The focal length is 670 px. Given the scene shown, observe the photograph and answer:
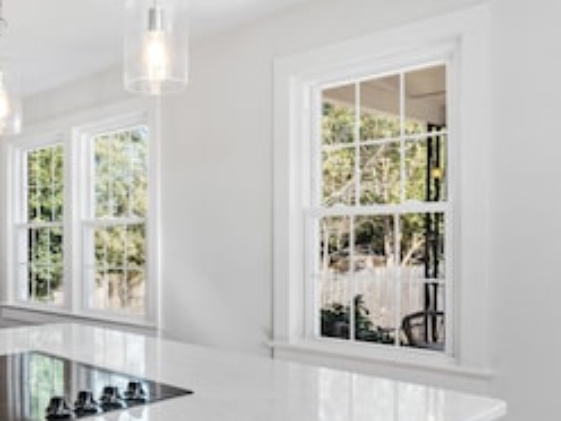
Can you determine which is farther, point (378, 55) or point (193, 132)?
point (193, 132)

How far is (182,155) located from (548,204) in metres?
1.95

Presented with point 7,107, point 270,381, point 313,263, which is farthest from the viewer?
point 313,263

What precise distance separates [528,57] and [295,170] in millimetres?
1110

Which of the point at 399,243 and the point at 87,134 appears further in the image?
the point at 87,134

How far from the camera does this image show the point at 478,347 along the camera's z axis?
2.83 metres

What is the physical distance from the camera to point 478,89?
113 inches

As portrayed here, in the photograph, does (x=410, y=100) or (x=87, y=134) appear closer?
(x=410, y=100)

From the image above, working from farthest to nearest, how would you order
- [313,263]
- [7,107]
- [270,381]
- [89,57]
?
[89,57] > [313,263] > [7,107] > [270,381]

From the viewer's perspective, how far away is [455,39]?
2.97 meters

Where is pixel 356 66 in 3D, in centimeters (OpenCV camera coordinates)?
(31, -65, 326)

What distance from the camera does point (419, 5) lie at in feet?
9.97

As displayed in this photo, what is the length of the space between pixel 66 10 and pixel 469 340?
2.43m

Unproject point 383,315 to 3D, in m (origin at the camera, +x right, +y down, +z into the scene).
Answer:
(0.44, 0.49, 3.22)

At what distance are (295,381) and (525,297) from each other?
4.01ft

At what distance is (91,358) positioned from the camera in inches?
82.2

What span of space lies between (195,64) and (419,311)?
72.3 inches

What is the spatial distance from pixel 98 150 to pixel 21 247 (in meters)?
1.24

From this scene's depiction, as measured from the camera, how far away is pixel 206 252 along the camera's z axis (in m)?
3.75

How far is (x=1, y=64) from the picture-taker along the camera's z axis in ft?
7.44

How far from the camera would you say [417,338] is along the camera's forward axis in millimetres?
3109

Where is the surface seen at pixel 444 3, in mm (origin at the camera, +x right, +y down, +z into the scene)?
(624, -832, 2978)

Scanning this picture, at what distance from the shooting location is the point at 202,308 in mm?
3751
